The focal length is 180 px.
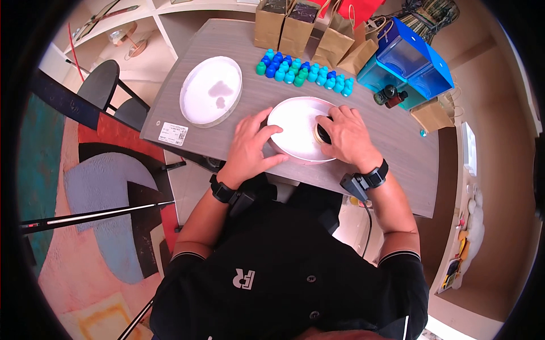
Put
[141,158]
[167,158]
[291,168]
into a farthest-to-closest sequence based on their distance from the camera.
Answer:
[167,158]
[141,158]
[291,168]

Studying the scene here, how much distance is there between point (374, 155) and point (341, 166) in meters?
0.128

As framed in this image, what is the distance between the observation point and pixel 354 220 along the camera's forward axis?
3.622 ft

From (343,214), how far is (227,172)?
0.977m

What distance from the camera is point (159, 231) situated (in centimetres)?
70.1

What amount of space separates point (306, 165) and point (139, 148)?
81.1 centimetres

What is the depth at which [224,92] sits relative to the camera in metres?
0.393

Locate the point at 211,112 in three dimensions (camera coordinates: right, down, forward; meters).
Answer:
(-0.172, -0.159, 0.385)

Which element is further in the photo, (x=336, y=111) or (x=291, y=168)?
(x=291, y=168)

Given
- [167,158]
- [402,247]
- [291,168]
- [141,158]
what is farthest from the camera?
[167,158]

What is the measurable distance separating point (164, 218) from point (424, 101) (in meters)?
1.282

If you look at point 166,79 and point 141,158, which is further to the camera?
point 141,158

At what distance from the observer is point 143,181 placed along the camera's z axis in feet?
2.113

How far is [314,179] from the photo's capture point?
0.420 m

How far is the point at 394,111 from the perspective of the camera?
479 millimetres

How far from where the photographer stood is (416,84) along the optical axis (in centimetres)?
35.4

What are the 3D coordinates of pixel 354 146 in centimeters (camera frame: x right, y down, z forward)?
(14.1, -5.8, 31.3)

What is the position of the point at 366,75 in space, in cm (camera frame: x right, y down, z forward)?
(26.5, -31.5, 43.3)

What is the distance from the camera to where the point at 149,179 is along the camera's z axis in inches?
27.43

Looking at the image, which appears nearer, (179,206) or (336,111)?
(336,111)

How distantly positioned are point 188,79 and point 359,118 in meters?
0.434

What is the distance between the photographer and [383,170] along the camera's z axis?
11.86 inches

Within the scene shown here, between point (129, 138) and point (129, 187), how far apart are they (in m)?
0.245
